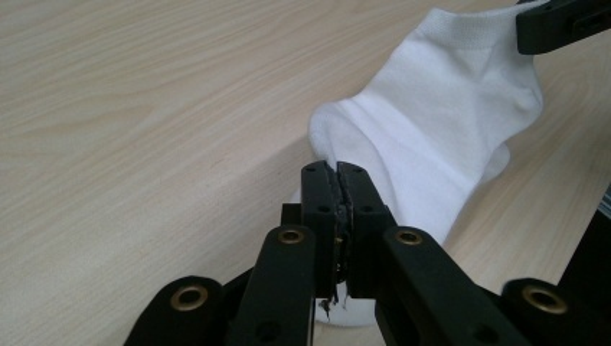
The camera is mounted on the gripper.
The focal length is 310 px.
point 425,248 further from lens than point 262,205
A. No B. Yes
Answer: A
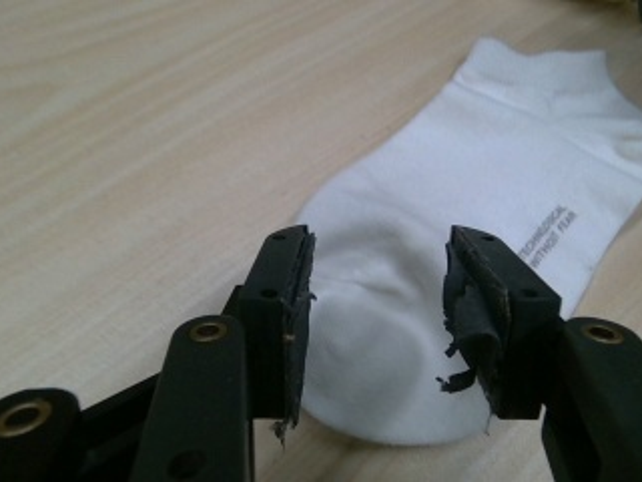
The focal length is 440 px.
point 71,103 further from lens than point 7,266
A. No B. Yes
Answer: B
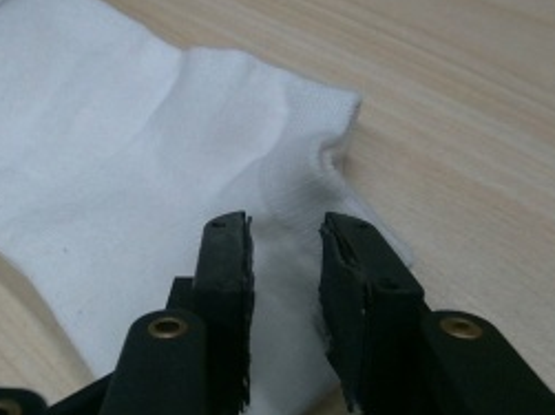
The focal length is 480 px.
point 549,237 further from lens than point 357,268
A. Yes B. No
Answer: A
